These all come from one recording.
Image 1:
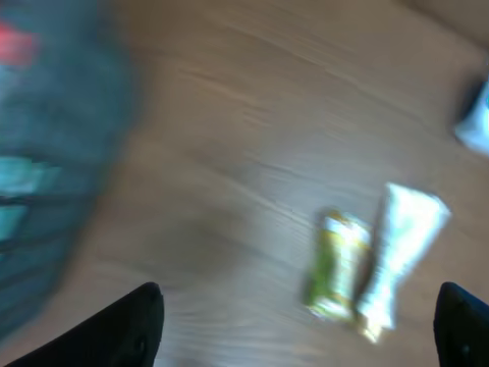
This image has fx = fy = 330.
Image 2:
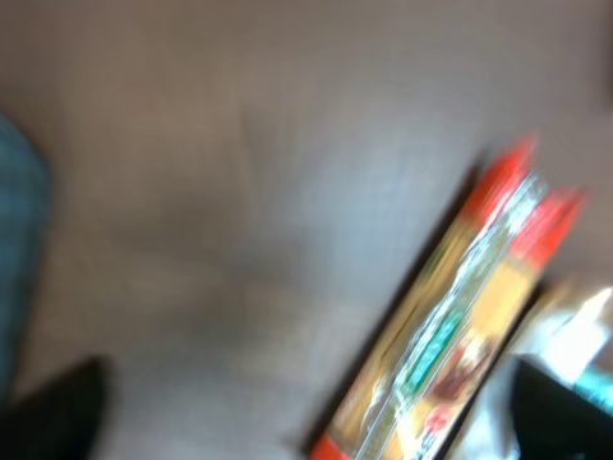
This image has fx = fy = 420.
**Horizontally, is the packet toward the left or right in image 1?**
Right

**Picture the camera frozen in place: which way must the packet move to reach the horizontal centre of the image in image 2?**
Left

